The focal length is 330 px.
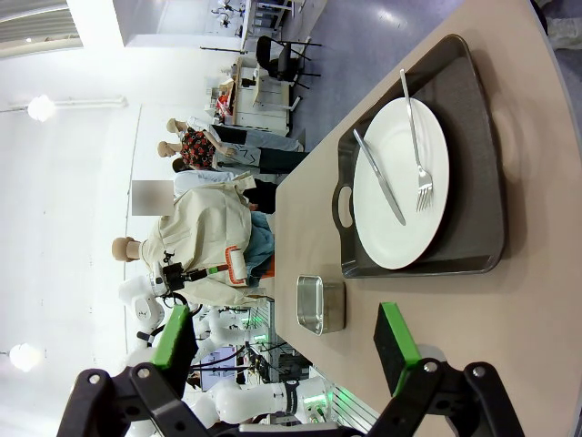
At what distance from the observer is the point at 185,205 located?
5.788 ft

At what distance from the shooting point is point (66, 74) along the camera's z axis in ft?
12.242

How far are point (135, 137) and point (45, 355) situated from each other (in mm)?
3582

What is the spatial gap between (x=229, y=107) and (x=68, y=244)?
301.2cm

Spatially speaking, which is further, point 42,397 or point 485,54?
point 42,397

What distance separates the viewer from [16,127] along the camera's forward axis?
12.634ft

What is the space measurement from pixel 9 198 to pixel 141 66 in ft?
9.446

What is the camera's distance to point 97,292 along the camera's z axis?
4.012 meters

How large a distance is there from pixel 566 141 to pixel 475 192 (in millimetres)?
133

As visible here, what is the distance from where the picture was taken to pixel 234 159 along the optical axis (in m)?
3.170

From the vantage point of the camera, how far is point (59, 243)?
3926mm

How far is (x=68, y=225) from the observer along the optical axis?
13.146 ft

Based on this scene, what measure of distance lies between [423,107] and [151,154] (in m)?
4.811

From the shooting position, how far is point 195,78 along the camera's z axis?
4405 mm

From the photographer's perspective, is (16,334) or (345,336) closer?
(345,336)

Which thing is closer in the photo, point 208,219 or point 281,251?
point 281,251

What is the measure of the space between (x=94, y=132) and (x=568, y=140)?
5.426 m

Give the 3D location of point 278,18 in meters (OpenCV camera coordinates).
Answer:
(-0.216, -3.285, 4.568)

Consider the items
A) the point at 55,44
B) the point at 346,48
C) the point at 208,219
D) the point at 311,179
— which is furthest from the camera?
the point at 55,44

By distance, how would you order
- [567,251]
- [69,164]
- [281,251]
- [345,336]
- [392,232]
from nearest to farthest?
[567,251], [392,232], [345,336], [281,251], [69,164]

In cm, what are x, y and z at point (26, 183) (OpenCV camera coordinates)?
(-405.8, -62.3, 384.6)

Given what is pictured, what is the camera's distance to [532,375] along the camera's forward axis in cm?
24.1

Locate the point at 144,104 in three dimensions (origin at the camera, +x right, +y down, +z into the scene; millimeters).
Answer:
(-2380, -1927, 4695)
